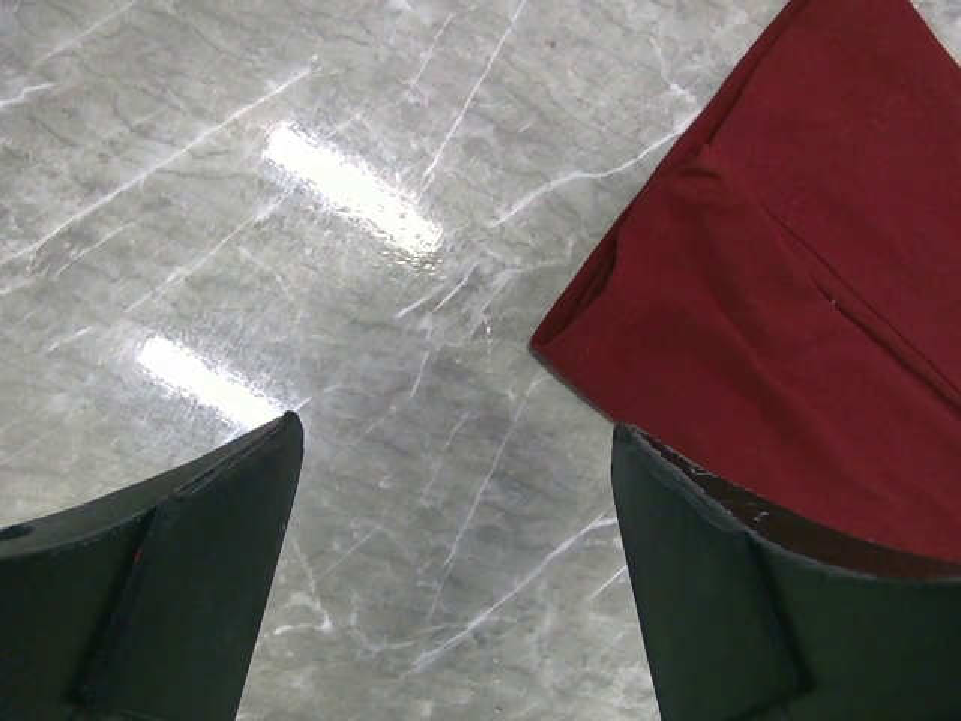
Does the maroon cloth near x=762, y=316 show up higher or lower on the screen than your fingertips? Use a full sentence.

In the picture, the maroon cloth near x=762, y=316 appears higher than the fingertips.

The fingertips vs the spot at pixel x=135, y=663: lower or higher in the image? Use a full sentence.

The fingertips are higher in the image.

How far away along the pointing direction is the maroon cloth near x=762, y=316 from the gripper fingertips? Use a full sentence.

The forward offset of the maroon cloth near x=762, y=316 from the gripper's fingertips along the tool axis is 4.4 in.

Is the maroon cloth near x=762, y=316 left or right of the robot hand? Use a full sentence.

The lateral correction needed for the maroon cloth near x=762, y=316 is to the right.

